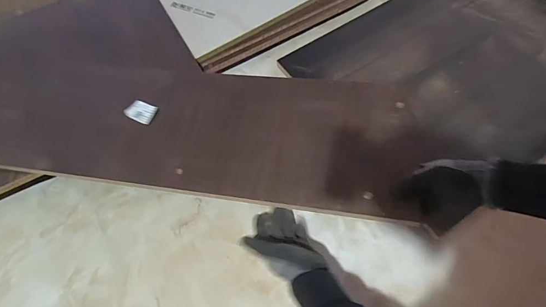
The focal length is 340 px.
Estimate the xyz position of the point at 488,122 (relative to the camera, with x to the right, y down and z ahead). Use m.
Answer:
(0.471, -0.069, 0.722)

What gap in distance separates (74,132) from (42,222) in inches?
7.49

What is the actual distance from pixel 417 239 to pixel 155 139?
528 mm

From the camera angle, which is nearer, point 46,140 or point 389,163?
point 389,163

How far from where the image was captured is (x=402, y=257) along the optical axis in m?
0.636

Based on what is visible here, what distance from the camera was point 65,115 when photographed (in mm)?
684

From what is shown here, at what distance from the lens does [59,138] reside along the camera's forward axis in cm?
66.0

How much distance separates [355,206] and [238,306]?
287 millimetres

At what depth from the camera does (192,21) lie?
89.4 centimetres

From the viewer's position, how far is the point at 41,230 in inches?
26.71

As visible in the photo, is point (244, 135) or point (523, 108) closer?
point (244, 135)

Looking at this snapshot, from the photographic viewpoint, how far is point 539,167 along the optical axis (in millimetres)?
448

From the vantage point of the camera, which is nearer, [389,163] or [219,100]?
[389,163]

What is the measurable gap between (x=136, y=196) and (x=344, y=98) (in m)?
0.465

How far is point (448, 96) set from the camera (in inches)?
29.60

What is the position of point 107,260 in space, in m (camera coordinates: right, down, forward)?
(-0.312, 0.202, 0.658)

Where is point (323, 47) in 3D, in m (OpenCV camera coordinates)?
(0.130, -0.271, 0.854)

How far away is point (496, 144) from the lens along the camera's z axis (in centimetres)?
71.3

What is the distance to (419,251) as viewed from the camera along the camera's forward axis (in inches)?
25.08

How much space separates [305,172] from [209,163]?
0.169m

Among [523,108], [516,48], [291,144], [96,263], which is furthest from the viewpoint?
[516,48]

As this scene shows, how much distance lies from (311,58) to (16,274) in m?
0.751

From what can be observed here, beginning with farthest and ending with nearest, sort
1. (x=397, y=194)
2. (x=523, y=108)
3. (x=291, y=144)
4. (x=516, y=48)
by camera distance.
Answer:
(x=516, y=48) → (x=523, y=108) → (x=291, y=144) → (x=397, y=194)
